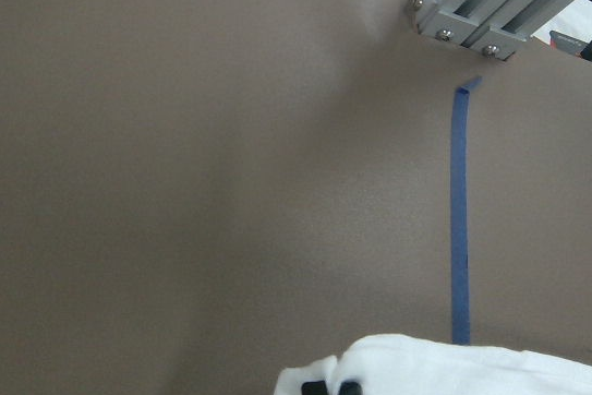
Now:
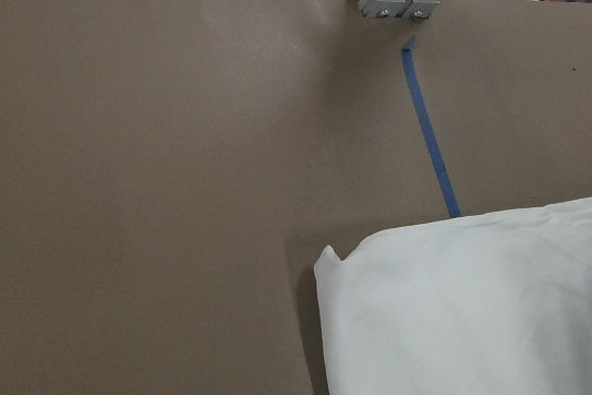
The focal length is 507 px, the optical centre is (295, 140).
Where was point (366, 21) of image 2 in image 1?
[421, 40]
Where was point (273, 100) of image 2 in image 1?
[255, 96]
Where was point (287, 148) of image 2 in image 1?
[249, 162]
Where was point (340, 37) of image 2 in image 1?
[378, 49]
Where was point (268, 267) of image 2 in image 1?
[152, 316]
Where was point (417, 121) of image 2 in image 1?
[447, 186]
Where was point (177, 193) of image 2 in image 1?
[68, 170]
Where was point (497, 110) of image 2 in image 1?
[568, 208]
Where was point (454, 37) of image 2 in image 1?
[535, 96]
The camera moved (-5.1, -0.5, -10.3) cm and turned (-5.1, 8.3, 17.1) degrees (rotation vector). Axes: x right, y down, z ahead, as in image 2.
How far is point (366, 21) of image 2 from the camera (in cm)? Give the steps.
Match in image 1: (421, 40)
Lens distortion: small
Without the rotation = (421, 40) rotated by (5.1, -8.3, -17.1) degrees = (307, -27)
Parallax in x = 307 − 366 = -59 px
Pixels from centre = 307 − 295 = 12 px
Depth = (focal length × move right − pixels from centre × move ahead) ÷ parallax = (507 × (-5.1) − 12 × (-10.3)) ÷ (-59) = (-2585.7 − (-123.6)) ÷ (-59) = -2462.1 ÷ (-59) = 41.7 cm
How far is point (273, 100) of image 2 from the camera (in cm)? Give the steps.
Match in image 1: (255, 96)
Lens distortion: small
Without the rotation = (255, 96) rotated by (5.1, -8.3, -17.1) degrees = (161, 74)
Parallax in x = 161 − 273 = -112 px
Pixels from centre = 161 − 295 = -134 px
Depth = (focal length × move right − pixels from centre × move ahead) ÷ parallax = (507 × (-5.1) − (-134) × (-10.3)) ÷ (-112) = (-2585.7 − 1380.2) ÷ (-112) = -3965.9 ÷ (-112) = 35.4 cm
